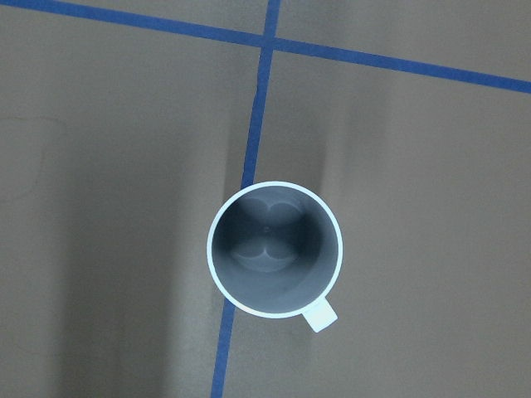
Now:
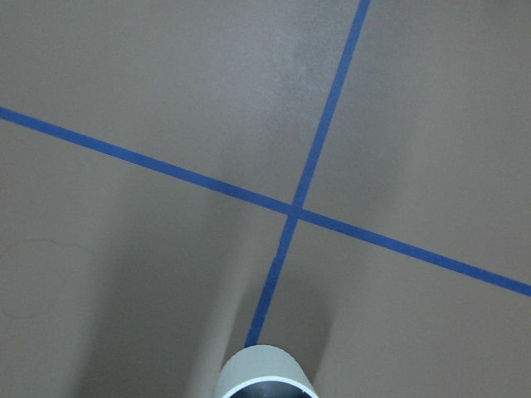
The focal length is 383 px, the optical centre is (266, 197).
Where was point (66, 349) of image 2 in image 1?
[62, 222]
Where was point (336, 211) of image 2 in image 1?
[312, 33]
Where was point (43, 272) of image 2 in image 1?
[17, 151]
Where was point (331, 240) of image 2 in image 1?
[311, 67]
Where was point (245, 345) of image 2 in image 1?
[241, 186]
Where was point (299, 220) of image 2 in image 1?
[274, 51]
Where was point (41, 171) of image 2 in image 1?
out of view
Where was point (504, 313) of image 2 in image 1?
[500, 113]
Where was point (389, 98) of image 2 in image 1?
out of view
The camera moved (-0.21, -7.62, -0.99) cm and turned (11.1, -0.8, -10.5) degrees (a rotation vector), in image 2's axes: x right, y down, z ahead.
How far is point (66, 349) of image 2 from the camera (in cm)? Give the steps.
Match in image 1: (62, 222)
Lens distortion: small
With the camera's turn undone = (62, 222) rotated by (-11.1, 0.8, 10.5) degrees = (56, 259)
Disparity in y = 259 - 349 = -90 px
Pixels from centre = 259 - 197 = 62 px
Depth = (focal length * move down - pixels from centre * move ahead) / disparity = (383 * (-7.62) - 62 * (-0.99)) / (-90) = (-2918.46 - (-61.38)) / (-90) = -2857.08 / (-90) = 31.7 cm
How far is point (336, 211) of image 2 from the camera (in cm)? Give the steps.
Match in image 1: (312, 33)
Lens distortion: small
With the camera's turn undone = (312, 33) rotated by (-11.1, 0.8, 10.5) degrees = (336, 125)
Disparity in y = 125 - 211 = -86 px
Pixels from centre = 125 - 197 = -72 px
Depth = (focal length * move down - pixels from centre * move ahead) / disparity = (383 * (-7.62) - (-72) * (-0.99)) / (-86) = (-2918.46 - 71.28) / (-86) = -2989.74 / (-86) = 34.8 cm
